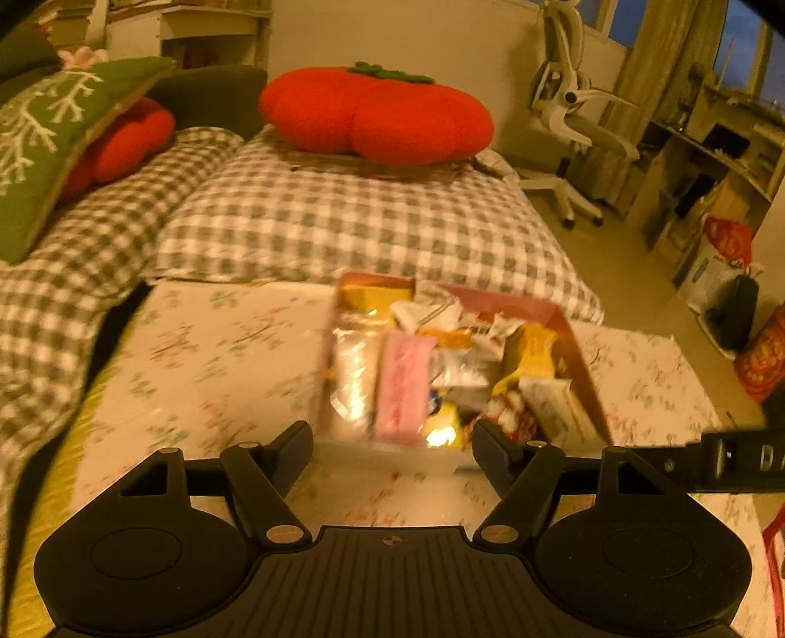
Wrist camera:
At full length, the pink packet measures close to 8.3 cm.
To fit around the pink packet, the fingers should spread 3.7 cm.
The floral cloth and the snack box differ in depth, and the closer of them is the snack box.
